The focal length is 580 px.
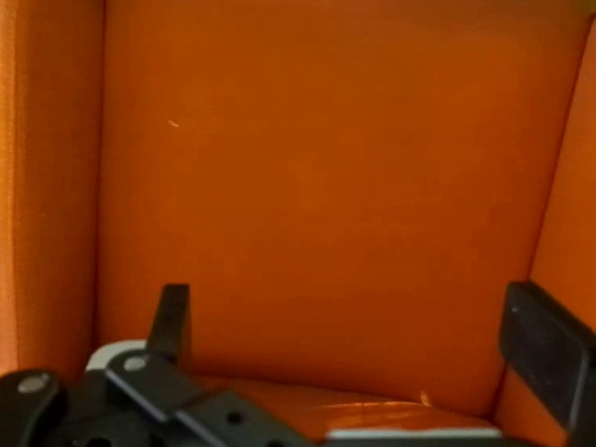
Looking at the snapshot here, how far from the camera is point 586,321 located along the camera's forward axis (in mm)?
639

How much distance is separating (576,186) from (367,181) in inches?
9.06

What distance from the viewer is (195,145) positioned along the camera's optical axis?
28.17 inches

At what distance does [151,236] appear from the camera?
0.74 metres

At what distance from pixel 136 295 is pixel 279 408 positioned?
241mm

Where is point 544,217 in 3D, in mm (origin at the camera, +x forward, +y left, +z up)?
(751, -300, 6)

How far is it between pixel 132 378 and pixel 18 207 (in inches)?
18.78

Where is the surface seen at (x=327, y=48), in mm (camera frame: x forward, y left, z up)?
(695, -33, 206)

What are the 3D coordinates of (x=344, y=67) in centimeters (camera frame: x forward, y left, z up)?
(70.0, -5.3, 18.5)

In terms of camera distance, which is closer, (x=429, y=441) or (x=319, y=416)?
(x=429, y=441)

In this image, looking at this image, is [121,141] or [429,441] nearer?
[429,441]

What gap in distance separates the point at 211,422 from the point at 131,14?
26.69 inches

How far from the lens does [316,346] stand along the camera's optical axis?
31.03 inches

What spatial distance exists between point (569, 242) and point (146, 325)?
1.745 ft

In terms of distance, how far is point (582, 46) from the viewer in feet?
2.31

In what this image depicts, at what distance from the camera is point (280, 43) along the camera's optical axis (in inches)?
27.22

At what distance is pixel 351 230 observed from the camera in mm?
747

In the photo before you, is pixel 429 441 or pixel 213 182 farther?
pixel 213 182

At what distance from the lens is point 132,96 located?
2.293ft

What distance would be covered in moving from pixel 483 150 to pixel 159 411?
68.8cm

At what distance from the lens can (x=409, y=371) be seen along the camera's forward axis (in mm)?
800
